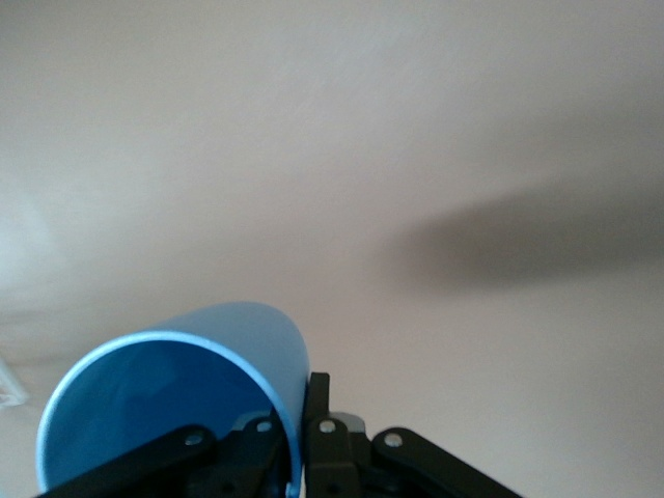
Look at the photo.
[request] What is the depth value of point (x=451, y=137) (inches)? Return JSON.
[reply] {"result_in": 12}
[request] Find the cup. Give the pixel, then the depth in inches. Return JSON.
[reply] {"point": [177, 394], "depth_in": 7}
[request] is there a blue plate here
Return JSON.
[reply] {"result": false}
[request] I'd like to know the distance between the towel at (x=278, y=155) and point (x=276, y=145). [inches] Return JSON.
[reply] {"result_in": null}
